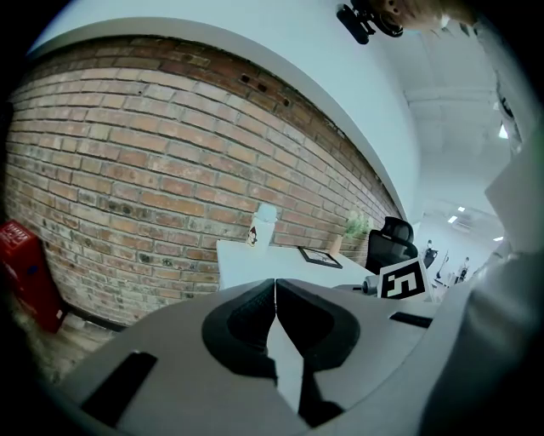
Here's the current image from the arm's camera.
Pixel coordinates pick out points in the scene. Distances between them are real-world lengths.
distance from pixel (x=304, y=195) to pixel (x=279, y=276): 0.391 m
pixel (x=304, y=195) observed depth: 0.600 m
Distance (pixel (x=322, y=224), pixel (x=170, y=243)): 0.735 m
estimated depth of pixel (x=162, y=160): 0.315 m
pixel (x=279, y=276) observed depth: 0.366 m
